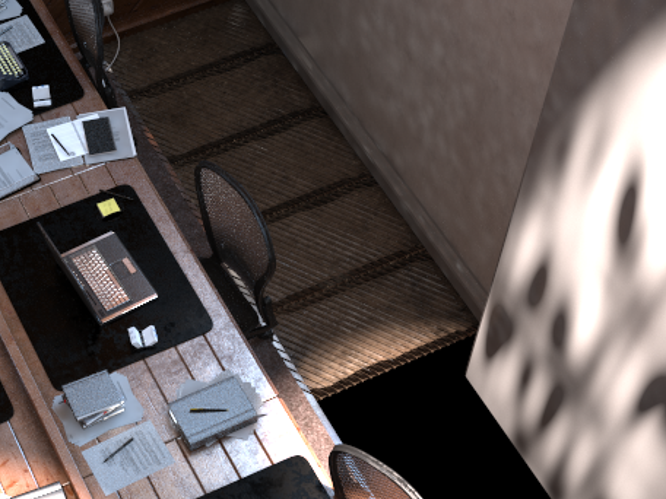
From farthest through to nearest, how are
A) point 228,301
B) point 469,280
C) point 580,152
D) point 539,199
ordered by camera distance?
1. point 469,280
2. point 228,301
3. point 539,199
4. point 580,152

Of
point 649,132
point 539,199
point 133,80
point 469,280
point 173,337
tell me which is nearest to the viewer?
point 649,132

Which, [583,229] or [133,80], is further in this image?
[133,80]

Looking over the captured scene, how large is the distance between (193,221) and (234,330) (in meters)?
1.38

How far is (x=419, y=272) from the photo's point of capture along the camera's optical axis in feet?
20.6

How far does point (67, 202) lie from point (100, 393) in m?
1.03

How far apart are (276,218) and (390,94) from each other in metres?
0.81

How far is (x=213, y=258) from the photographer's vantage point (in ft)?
18.7

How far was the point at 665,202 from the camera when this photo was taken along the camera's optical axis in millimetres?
4036

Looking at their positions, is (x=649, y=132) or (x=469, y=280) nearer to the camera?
(x=649, y=132)

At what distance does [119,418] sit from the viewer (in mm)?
4822

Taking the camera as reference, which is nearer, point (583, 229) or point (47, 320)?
point (583, 229)

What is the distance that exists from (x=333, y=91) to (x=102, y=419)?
2.61 m

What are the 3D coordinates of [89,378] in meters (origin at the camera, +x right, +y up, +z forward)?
(-0.91, -0.48, 4.81)

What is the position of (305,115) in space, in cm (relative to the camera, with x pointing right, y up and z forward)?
(-15, 69, 685)

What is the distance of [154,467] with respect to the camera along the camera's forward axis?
4.70 meters

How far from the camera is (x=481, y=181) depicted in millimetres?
5744

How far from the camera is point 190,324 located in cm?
510

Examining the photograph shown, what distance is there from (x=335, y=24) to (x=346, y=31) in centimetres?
12

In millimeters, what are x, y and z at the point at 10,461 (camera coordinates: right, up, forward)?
(-1192, -785, 4674)

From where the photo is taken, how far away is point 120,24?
7065mm

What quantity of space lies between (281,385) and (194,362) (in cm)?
89

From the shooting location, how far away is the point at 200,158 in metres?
6.63
